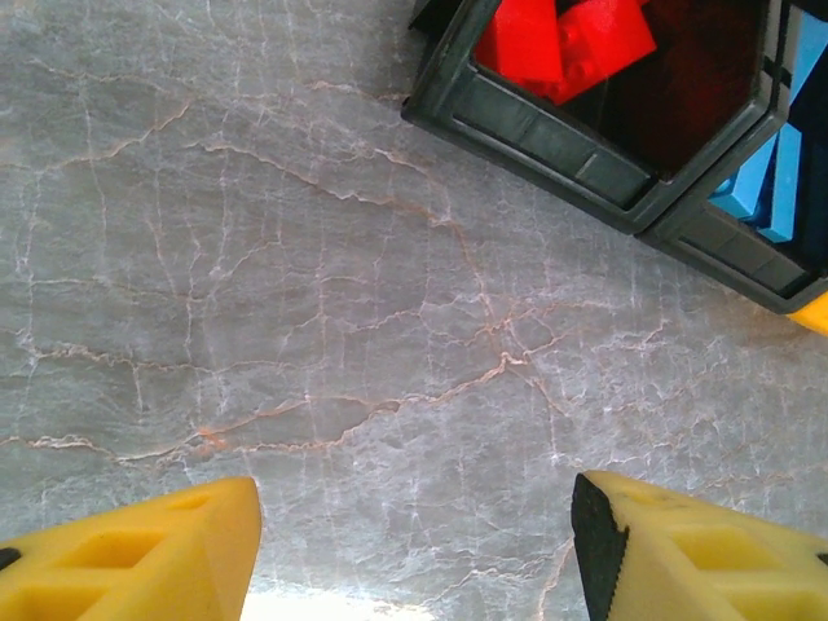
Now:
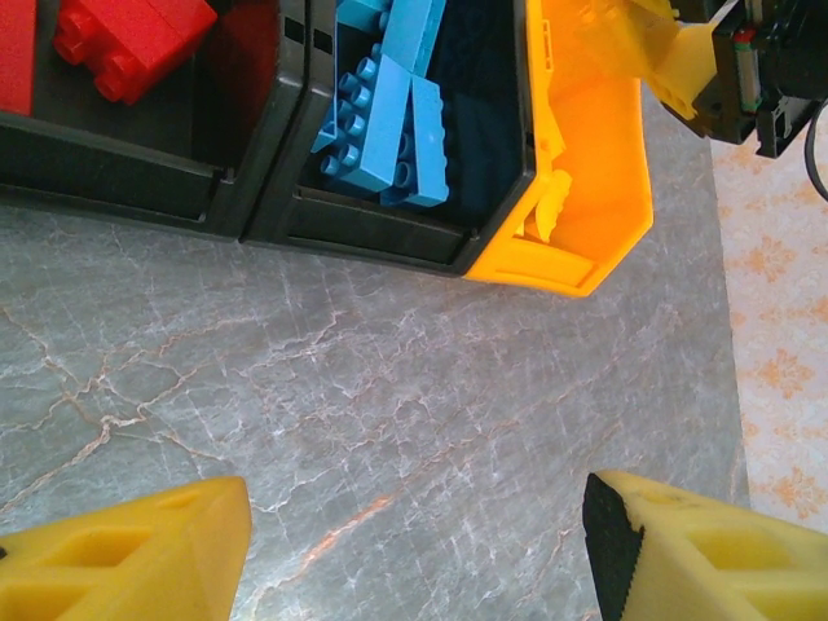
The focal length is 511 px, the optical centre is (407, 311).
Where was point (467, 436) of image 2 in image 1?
[746, 473]
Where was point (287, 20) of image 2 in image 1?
[765, 57]
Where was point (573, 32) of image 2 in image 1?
out of view
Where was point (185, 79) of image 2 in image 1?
[598, 100]
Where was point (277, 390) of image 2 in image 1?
[612, 372]
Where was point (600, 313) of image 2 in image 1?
out of view
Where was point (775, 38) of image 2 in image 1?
moved
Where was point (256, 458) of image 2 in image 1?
[589, 425]
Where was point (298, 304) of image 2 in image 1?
[638, 304]
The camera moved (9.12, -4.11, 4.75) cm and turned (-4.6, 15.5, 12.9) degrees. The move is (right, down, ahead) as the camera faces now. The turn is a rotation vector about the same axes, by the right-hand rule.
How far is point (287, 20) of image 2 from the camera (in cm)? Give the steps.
Match in image 1: (765, 57)
Lens distortion: small
With the camera's turn undone = (765, 57) rotated by (4.6, -15.5, -12.9) degrees = (539, -15)
Disparity in x = 539 - 287 = 252 px
Pixels from centre = 539 - 407 = 132 px
Depth = (focal length × move right - pixels from centre × move ahead) / disparity = (511 × 9.12 - 132 × 4.75) / 252 = (4660.32 - 627) / 252 = 4033.32 / 252 = 16.0 cm
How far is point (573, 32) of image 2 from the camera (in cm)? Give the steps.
Match in image 1: out of view, so can't triangulate
Depth ≈ 31.3 cm
